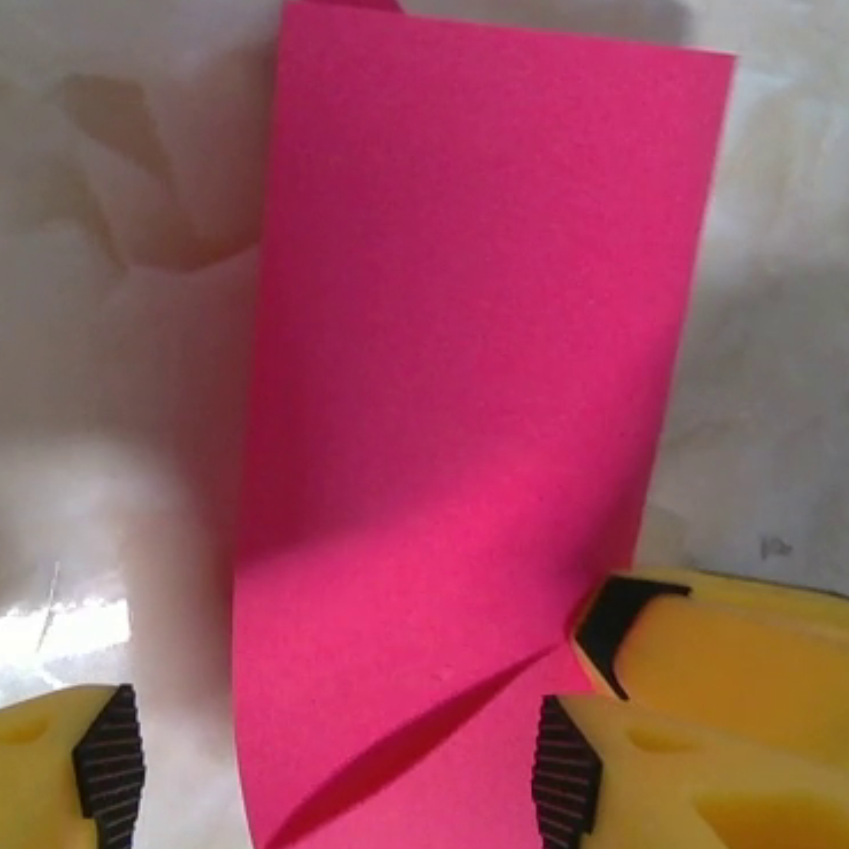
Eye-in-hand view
[request] Which direction, left or right, aligns the end effector with the paper at (488, 189)?
[reply] right
[request] The paper at (488, 189): still ahead of the fingertips after they advance 2 cm in the direction they face? Yes or no?
[reply] yes
[request] you need to point at the paper at (488, 189) - up or down in your camera picture?
[reply] up
